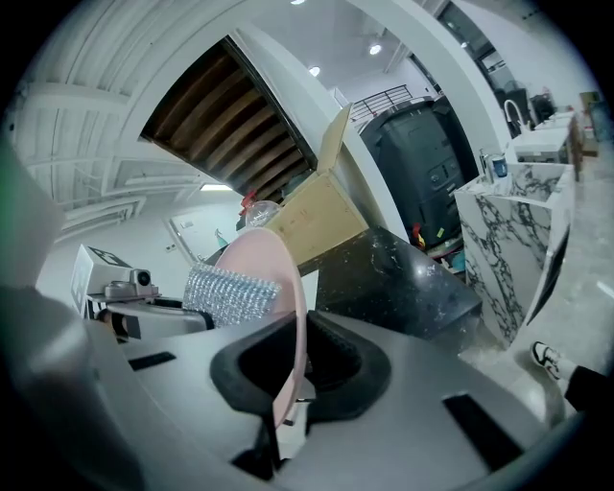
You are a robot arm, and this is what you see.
Operator: Can you tell how far pixel (350, 136) is from the camera?
1) 401 mm 2) 245 mm 3) 655 mm
Robot: 3
Operator: What distance separates pixel (427, 308) from the camera?
1) 354 mm 2) 176 mm 3) 710 mm 4) 88 mm
Robot: 2
Operator: what is distance of pixel (257, 284) to the camera
1) 112 mm 2) 199 mm
Robot: 1
Operator: Could you estimate how far pixel (203, 293) is from the camera?
1) 47 mm 2) 70 mm 3) 159 mm 4) 105 mm
Robot: 4
Operator: Tell me if pixel (377, 158) is nearer to the camera than 400 mm.
1) No 2) Yes
Robot: 1
Operator: How far away does pixel (249, 250) sit from the point where this was shot?
1) 58 mm 2) 31 mm 3) 105 mm 4) 193 mm
Robot: 4
